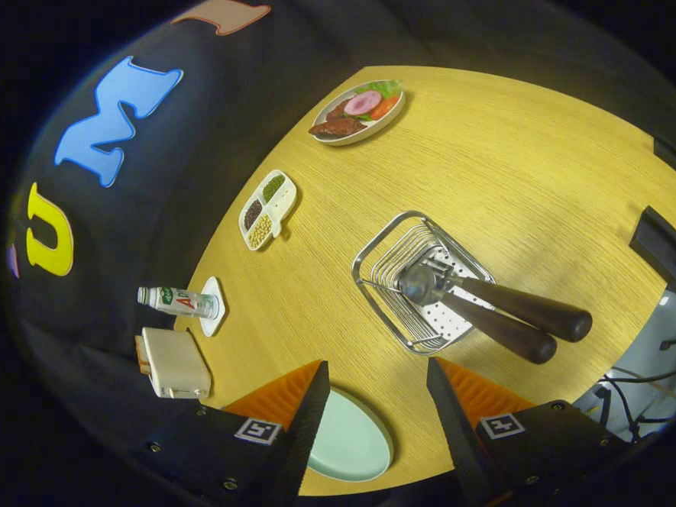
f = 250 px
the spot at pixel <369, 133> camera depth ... 35.4 cm.
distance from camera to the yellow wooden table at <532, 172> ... 19.6 cm.
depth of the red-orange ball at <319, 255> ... Not in view.
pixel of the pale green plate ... <353, 444>
